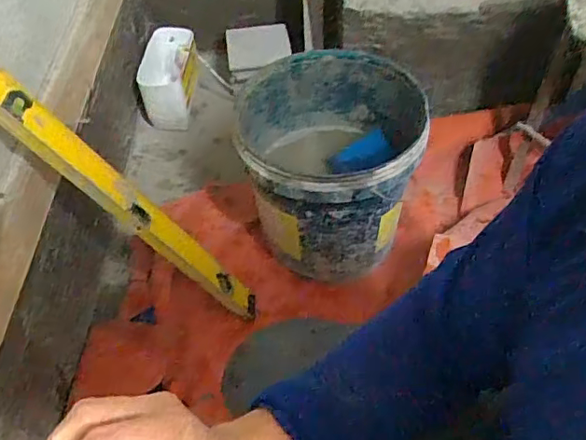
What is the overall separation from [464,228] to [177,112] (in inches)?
31.77

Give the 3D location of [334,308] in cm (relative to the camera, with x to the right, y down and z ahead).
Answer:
(8.4, 17.8, 111.7)

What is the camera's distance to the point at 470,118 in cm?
123.9

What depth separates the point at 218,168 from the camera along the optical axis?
1.36 m

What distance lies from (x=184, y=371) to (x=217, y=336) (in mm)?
82

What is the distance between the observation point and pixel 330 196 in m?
0.83

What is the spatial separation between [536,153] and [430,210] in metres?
0.25

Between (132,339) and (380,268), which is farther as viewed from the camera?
(380,268)

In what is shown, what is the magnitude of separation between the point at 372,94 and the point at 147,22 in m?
0.72

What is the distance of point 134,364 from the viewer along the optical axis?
0.93 meters

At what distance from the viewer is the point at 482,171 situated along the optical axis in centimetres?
118.2

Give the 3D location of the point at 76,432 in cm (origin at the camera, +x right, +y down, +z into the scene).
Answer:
(-12.2, 11.9, 31.1)

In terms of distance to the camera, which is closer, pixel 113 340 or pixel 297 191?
pixel 297 191

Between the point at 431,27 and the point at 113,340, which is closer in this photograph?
the point at 113,340

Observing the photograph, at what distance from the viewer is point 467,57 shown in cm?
117.9

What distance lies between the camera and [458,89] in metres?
1.24

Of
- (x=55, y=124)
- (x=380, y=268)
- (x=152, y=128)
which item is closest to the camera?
(x=55, y=124)

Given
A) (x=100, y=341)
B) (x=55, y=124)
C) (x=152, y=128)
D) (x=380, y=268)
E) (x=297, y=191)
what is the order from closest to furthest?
(x=55, y=124)
(x=297, y=191)
(x=100, y=341)
(x=380, y=268)
(x=152, y=128)

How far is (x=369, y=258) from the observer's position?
40.88 inches

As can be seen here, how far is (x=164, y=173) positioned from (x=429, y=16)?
2.178 ft

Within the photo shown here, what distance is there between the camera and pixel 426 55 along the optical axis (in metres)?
1.17

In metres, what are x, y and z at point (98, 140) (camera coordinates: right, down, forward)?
(-0.410, -0.168, 1.165)

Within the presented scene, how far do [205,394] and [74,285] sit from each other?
296 mm
